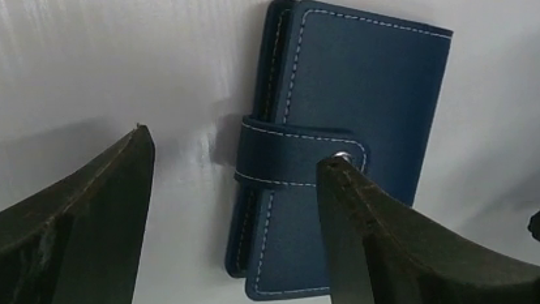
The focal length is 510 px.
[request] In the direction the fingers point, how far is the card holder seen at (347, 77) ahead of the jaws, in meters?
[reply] 0.036 meters.
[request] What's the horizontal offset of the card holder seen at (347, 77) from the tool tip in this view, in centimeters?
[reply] 3.7 centimeters right.
